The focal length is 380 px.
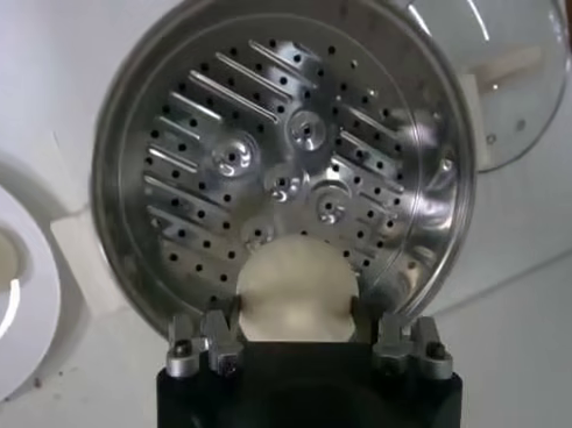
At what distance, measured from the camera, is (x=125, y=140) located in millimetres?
309

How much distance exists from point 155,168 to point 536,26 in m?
0.573

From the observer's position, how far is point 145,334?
49.2 centimetres

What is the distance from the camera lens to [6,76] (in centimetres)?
40.8

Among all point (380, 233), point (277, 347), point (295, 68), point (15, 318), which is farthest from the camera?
point (15, 318)

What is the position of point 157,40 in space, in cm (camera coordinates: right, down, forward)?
(-8.5, -11.5, 24.9)

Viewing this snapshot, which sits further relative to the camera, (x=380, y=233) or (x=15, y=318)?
(x=15, y=318)

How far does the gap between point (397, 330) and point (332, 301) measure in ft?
0.224

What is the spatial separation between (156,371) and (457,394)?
1.502 feet

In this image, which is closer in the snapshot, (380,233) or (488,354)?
(380,233)

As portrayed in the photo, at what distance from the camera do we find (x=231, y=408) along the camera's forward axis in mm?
124

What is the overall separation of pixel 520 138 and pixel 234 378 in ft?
1.951

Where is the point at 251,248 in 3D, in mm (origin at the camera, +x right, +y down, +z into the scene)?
(-33, 32, 355)

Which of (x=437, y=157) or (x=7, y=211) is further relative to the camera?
(x=7, y=211)

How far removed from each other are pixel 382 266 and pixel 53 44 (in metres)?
0.429

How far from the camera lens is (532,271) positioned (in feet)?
2.049

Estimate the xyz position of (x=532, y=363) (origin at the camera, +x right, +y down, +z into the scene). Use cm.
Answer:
(29.1, 17.7, 45.2)

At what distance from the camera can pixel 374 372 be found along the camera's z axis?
14.8cm

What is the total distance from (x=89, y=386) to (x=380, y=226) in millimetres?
423

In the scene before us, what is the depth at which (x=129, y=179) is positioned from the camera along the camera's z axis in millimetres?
317

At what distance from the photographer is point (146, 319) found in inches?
10.66

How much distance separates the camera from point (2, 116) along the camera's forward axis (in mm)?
413

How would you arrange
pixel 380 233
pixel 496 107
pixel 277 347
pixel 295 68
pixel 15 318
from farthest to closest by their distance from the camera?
pixel 496 107, pixel 15 318, pixel 380 233, pixel 295 68, pixel 277 347
